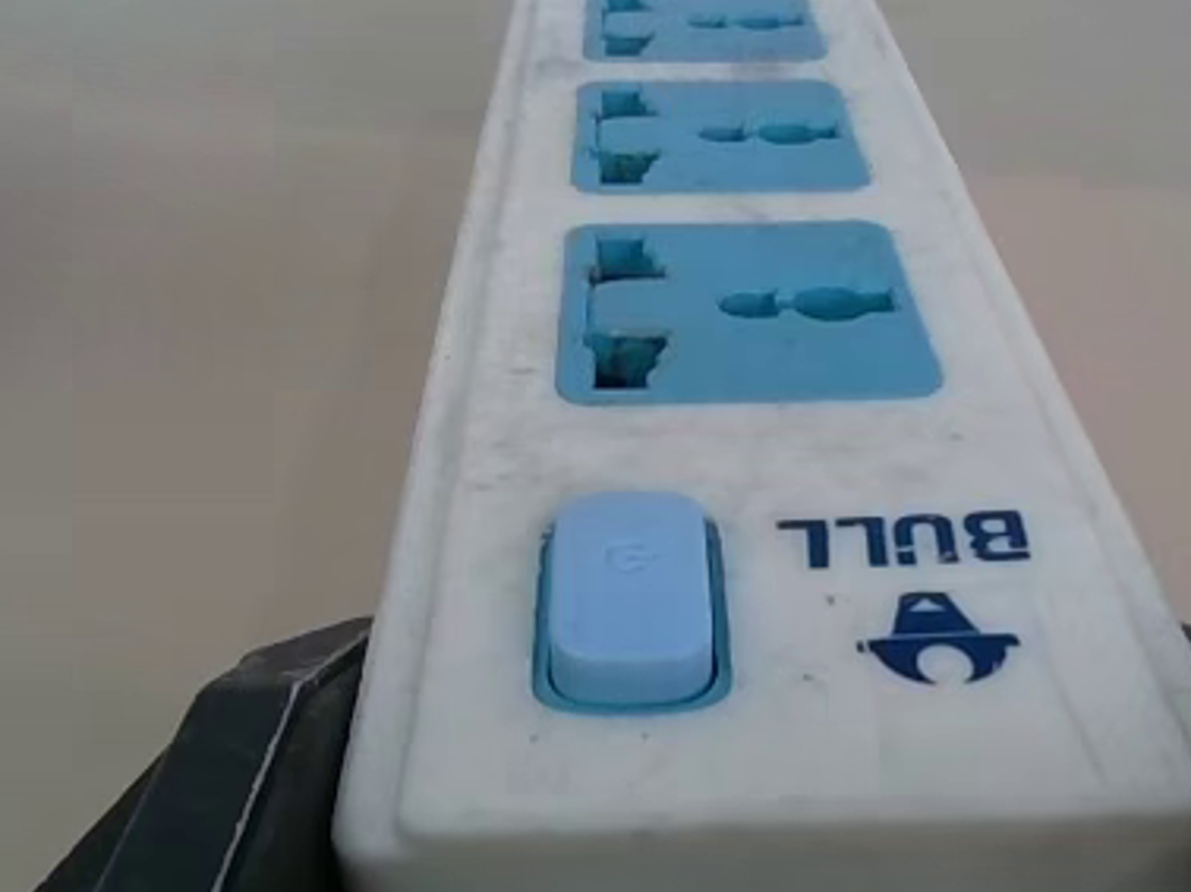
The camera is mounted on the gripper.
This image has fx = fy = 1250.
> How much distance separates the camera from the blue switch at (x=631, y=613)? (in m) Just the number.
0.077
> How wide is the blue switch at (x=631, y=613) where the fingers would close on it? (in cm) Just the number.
1.1
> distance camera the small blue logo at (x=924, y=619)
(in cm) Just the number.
8.1
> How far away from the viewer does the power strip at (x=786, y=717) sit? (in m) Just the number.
0.075
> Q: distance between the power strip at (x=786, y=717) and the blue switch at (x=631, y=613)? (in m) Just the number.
0.011
